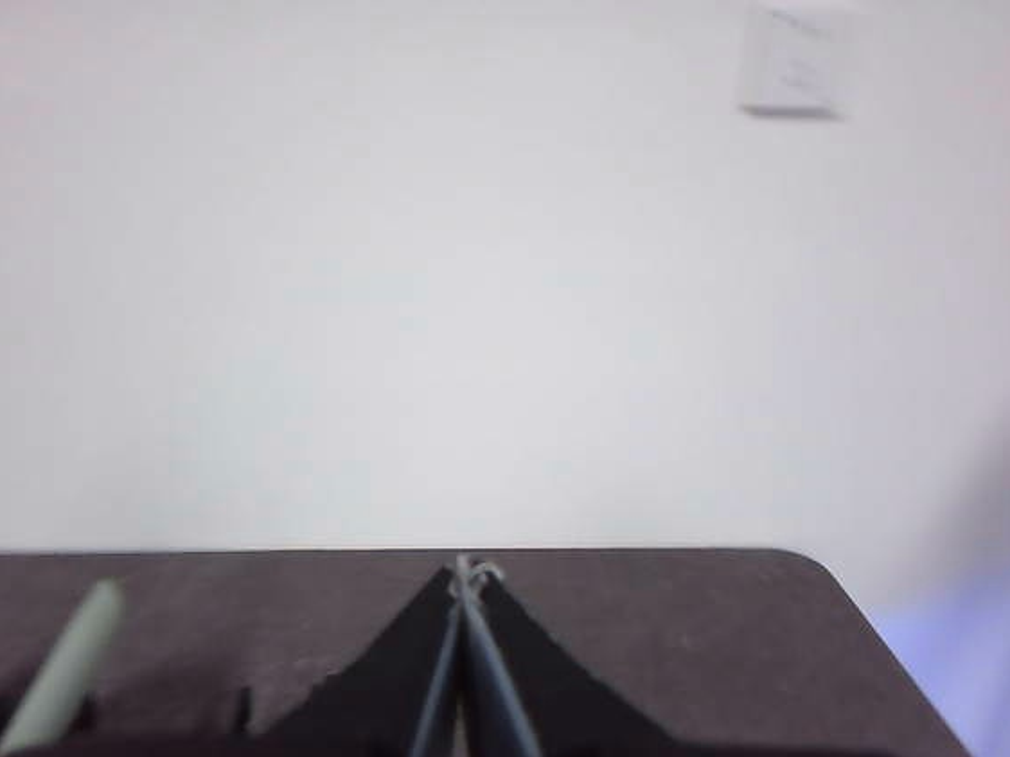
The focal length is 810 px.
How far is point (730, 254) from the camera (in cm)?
78.2
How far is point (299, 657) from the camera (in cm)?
73.7
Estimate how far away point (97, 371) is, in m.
0.825
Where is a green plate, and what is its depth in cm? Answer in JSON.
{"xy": [63, 673], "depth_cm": 49.1}
